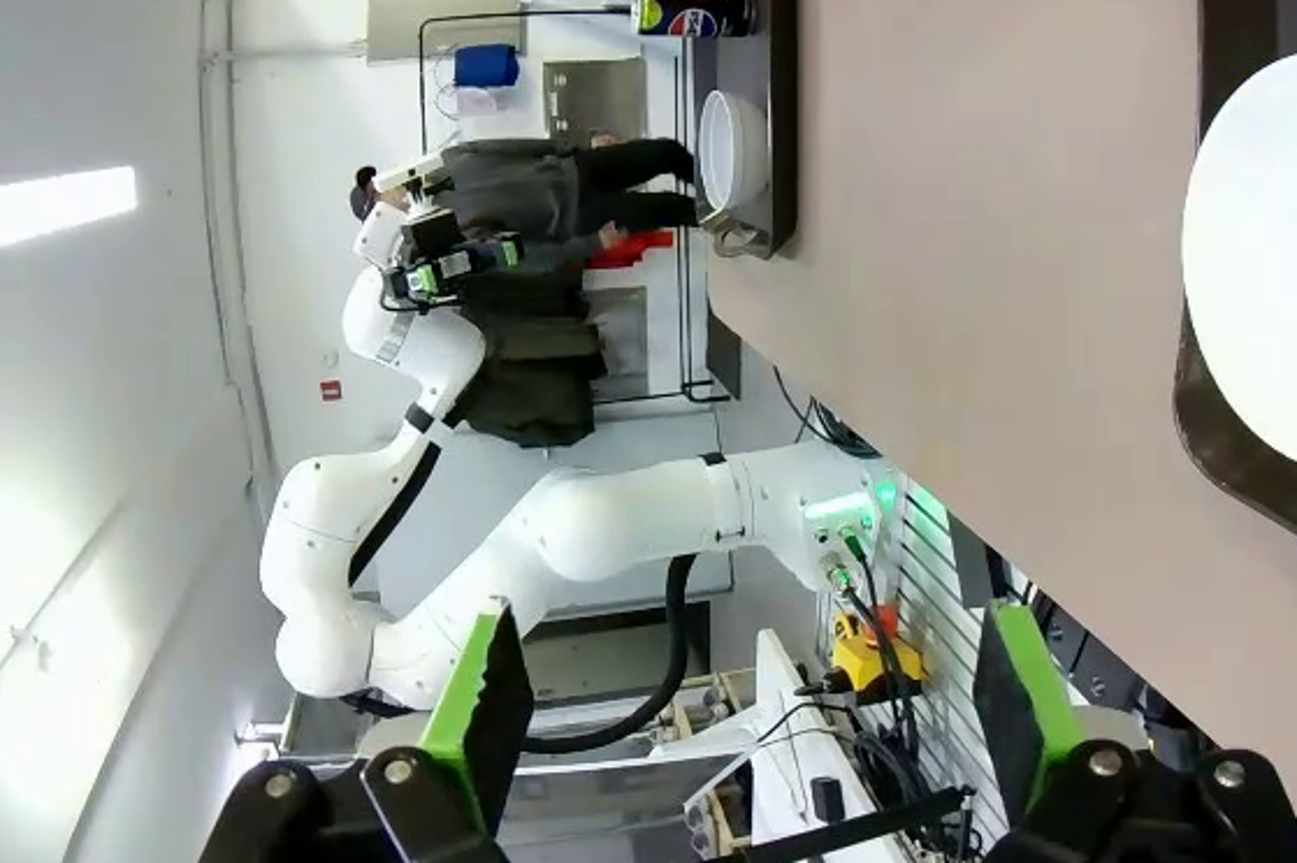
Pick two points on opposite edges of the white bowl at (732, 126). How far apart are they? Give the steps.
Physical size ~ 10.3 cm
Opposite edges: (734, 96), (734, 207)
Size in pixels = 207 - 96 = 111 px
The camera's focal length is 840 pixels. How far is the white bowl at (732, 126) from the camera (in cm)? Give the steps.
Distance = focal length * physical size / size in pixels = 840 * 10.3 / 111 = 77.9 cm
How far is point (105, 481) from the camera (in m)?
2.515
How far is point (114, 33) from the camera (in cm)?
268.1
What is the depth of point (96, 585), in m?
2.299
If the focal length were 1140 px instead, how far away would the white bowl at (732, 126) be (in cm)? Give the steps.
Distance = focal length * physical size / size in pixels = 1140 * 10.3 / 111 = 105.8 cm
